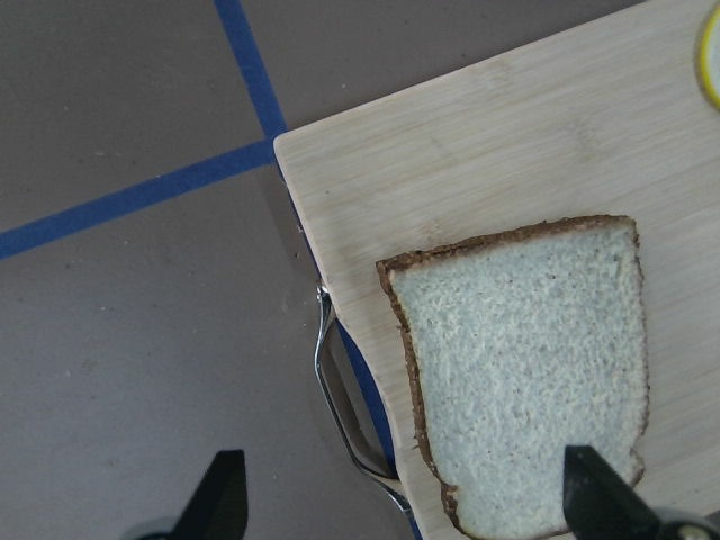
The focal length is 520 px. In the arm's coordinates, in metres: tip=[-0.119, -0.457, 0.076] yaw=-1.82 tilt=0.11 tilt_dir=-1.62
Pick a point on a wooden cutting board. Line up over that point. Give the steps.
Wooden cutting board: pixel (591, 118)
Spot straight below the gripper: (369, 381)
Error right in the image ≈ 0.095 m
Error up in the image ≈ 0.115 m
Image right, in the arm's axes = (cos(yaw), sin(yaw)) = (cos(-1.82), sin(-1.82)) = (-0.247, -0.969)
Image up, in the arm's axes = (-sin(yaw), cos(yaw)) = (0.969, -0.247)
Move = error right · image right + error up · image up = 0.095 · (-0.247, -0.969) + 0.115 · (0.969, -0.247) = (0.088, -0.120) m
Goal = tip + move = (-0.119, -0.457) + (0.088, -0.120) = (-0.031, -0.577) m
Length of the move = √(0.088² + (-0.120)²) = 0.149 m
Lined up already (within 0.02 m)? 0.149 ≥ 0.02, so no
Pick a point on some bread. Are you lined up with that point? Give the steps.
Bread: pixel (523, 321)
Spot straight below the gripper: (369, 381)
Error right in the image ≈ 0.061 m
Error up in the image ≈ 0.031 m
Image right, in the arm's axes = (cos(yaw), sin(yaw)) = (cos(-1.82), sin(-1.82)) = (-0.247, -0.969)
Image up, in the arm's axes = (-sin(yaw), cos(yaw)) = (0.969, -0.247)
Move = error right · image right + error up · image up = 0.061 · (-0.247, -0.969) + 0.031 · (0.969, -0.247) = (0.015, -0.067) m
Goal = tip + move = (-0.119, -0.457) + (0.015, -0.067) = (-0.104, -0.524) m
Length of the move = √(0.015² + (-0.067)²) = 0.069 m
Lined up (within 0.02 m)? 0.069 ≥ 0.02, so no
